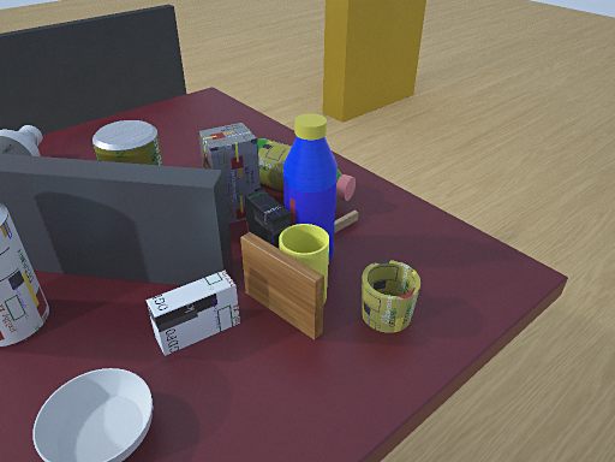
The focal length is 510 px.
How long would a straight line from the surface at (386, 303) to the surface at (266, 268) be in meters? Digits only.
0.11
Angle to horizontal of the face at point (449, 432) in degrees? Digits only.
0
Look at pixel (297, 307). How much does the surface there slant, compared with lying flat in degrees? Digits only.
90
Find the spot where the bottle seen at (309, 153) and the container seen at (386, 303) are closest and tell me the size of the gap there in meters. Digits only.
0.07
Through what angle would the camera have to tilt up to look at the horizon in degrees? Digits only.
37
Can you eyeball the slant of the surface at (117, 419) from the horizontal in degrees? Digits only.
0
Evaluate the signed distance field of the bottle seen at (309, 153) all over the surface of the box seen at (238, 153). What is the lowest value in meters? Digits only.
0.06
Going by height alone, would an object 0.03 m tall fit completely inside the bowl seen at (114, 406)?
no
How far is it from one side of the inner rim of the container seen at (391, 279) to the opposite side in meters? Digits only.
0.04
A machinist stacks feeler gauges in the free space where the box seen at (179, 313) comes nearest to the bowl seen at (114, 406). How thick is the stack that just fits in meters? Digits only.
0.04
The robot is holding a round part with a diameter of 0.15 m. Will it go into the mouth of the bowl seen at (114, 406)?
no
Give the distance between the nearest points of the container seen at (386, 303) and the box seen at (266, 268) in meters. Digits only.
0.04
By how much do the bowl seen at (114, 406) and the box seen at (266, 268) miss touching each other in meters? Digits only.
0.14
